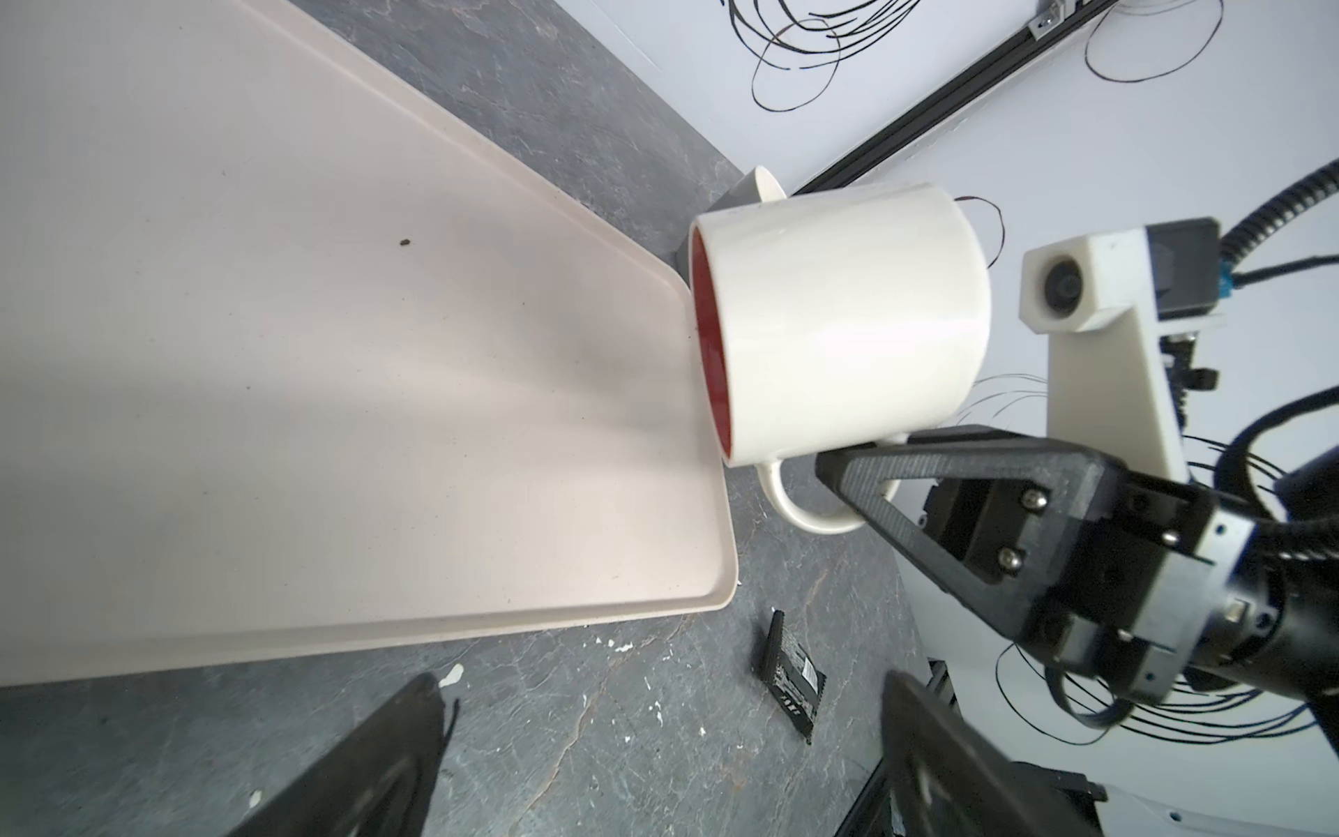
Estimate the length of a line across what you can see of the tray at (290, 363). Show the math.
True size: about 27.3 cm
Edges: (351, 45), (369, 647)
Size in pixels = sqrt((369 - 351)^2 + (647 - 45)^2) = 602 px
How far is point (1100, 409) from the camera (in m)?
0.17
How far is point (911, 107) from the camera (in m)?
0.71
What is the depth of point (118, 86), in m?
0.17
